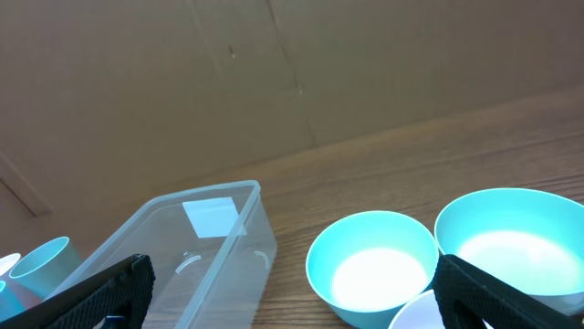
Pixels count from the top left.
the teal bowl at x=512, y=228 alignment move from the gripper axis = right: 220 mm / down: 108 mm
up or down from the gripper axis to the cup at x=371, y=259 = down
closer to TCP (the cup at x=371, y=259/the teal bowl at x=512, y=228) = cup
